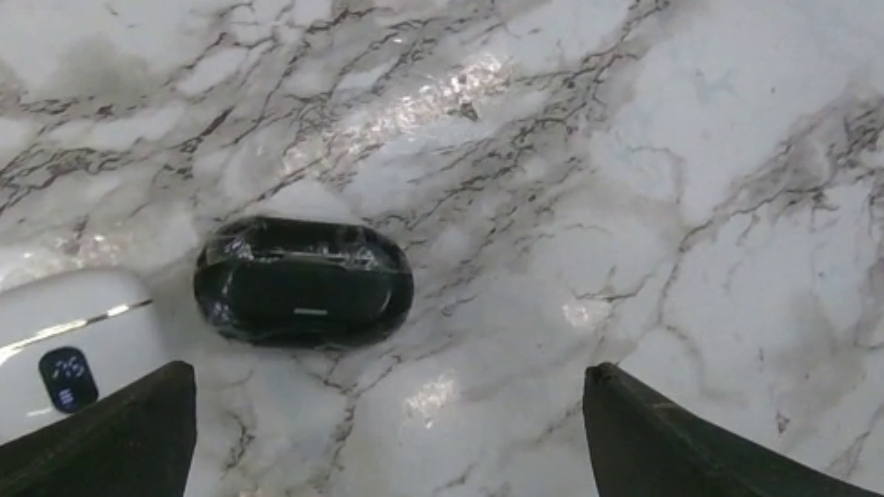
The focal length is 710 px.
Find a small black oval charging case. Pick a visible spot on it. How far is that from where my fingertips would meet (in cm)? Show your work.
Where the fingertips would meet: pixel (390, 379), depth ≈ 14.9 cm
Small black oval charging case: pixel (284, 282), depth ≈ 20.7 cm
Forward = object depth - fingertip depth = 20.7 - 14.9 = 5.8 cm
Right of the fingertips ≈ -3.3 cm
Down from the fingertips ≈ -2.1 cm
Total distance = √(forward² + right² + down²) = √(5.8² + (-3.3)² + (-2.1)²) = 7.0 cm
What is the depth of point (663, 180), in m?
0.27
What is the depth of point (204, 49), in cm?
22.3
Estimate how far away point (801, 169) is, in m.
0.29
